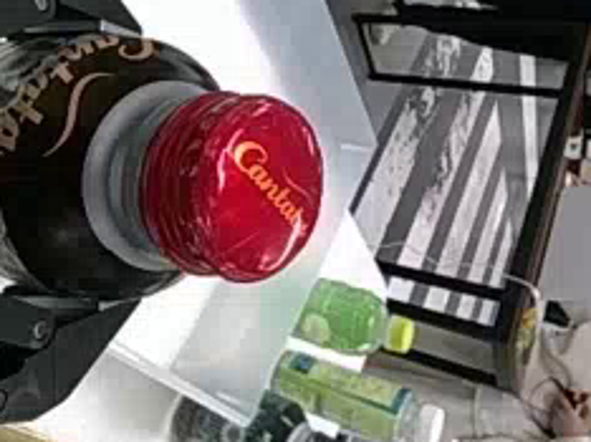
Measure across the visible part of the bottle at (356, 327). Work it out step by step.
Physical span ≈ 5.6 cm
Edges: (348, 352), (368, 292)
Apparent span = √((368 - 348)² + (352 - 292)²) = 63 px
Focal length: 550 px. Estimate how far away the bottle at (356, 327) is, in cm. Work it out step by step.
Distance from the camera = focal length · physical span / apparent span = 550 · 5.6 / 63 = 48.9 cm
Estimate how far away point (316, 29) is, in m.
0.430
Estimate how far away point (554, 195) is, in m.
1.486
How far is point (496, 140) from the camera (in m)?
5.053
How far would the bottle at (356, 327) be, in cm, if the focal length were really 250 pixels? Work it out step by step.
Distance from the camera = focal length · physical span / apparent span = 250 · 5.6 / 63 = 22.2 cm
